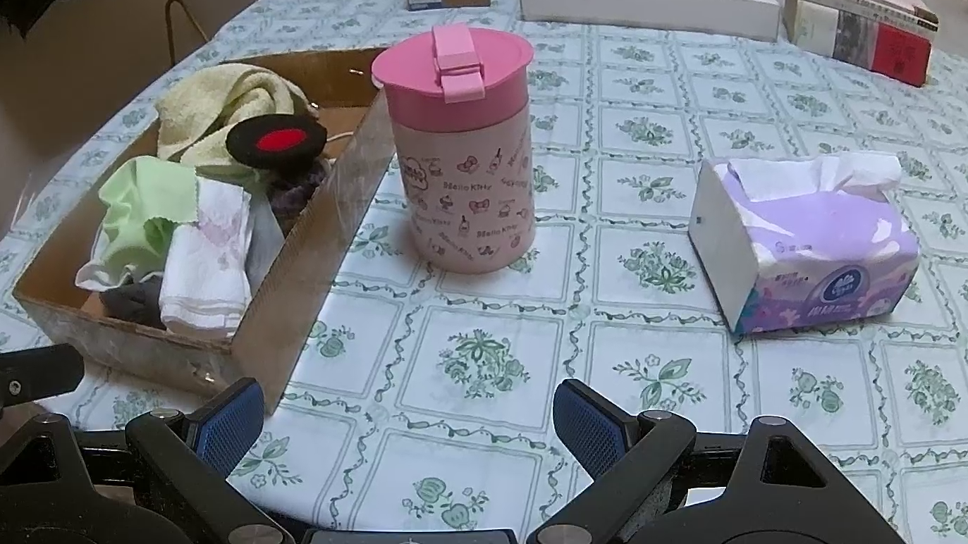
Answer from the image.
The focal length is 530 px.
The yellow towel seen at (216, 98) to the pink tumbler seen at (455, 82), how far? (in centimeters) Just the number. 27
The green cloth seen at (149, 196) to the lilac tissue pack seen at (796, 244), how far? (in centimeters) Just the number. 39
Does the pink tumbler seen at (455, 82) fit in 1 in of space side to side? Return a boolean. false
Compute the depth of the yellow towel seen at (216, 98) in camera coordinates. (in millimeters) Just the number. 432
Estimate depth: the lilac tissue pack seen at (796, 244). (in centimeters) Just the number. 23
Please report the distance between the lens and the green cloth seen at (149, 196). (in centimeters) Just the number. 31
